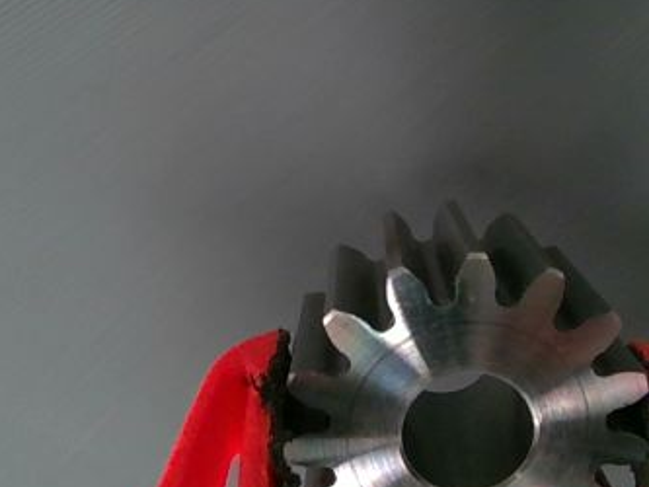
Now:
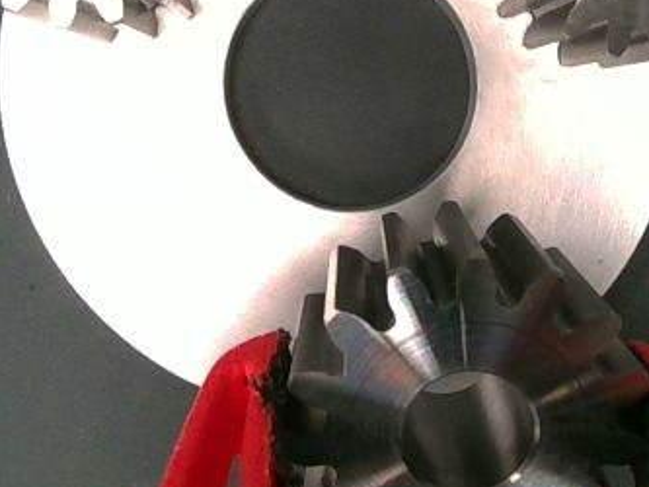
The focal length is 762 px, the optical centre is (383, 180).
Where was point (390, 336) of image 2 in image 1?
moved
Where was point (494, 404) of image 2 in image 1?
moved
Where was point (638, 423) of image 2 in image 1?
on the gripper
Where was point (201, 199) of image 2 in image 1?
out of view
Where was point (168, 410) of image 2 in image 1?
out of view
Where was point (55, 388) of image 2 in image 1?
out of view
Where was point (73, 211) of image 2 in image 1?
out of view
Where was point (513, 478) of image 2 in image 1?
moved
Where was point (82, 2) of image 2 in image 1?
out of view
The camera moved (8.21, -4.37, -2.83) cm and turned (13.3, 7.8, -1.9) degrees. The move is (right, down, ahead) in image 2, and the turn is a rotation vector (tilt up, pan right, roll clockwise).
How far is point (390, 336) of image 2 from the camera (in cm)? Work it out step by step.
In image 1: it moved, so can't triangulate
Depth ≈ 8.4 cm
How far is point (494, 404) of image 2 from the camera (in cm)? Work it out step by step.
In image 1: it moved, so can't triangulate
Depth ≈ 8.4 cm
